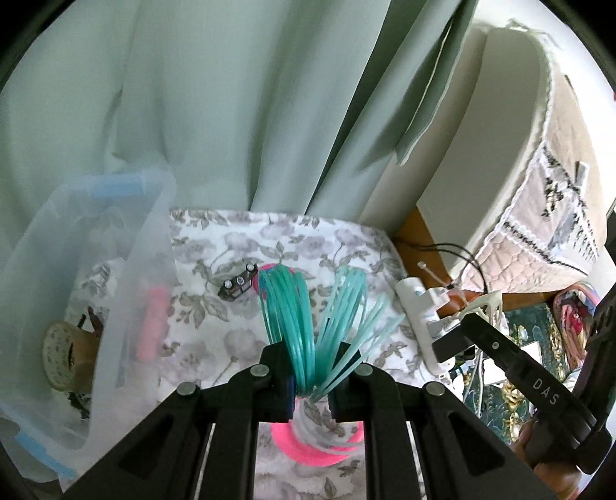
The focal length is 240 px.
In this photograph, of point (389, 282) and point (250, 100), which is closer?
point (250, 100)

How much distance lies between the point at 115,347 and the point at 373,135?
0.403 metres

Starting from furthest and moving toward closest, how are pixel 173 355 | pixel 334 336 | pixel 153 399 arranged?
pixel 173 355, pixel 153 399, pixel 334 336

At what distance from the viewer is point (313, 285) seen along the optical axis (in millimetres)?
381

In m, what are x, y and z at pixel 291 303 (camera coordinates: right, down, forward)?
(-0.007, 0.016, 0.097)

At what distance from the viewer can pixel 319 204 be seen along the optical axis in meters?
0.449

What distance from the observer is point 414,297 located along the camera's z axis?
1.241 ft

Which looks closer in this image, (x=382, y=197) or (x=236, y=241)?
(x=236, y=241)

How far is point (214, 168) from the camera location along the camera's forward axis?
0.352 meters

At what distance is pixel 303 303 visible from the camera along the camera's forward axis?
0.098 m

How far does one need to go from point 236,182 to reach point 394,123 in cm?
28.7

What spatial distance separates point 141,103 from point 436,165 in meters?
0.511

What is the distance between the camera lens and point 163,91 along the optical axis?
20.8cm

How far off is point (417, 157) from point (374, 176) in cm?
9.4

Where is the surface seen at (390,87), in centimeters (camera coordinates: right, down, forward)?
(11.6, -24.8, 24.8)

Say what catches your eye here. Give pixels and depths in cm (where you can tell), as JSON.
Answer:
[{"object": "floral cloth", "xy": [216, 308], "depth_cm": 31.3}, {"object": "pink ring", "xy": [308, 448]}, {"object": "clear bin", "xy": [127, 269]}, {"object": "curtain", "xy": [193, 96], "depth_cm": 23.1}, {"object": "tape roll", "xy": [64, 356]}]

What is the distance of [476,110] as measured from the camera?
259 mm

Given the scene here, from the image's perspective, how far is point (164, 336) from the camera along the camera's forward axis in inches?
10.27
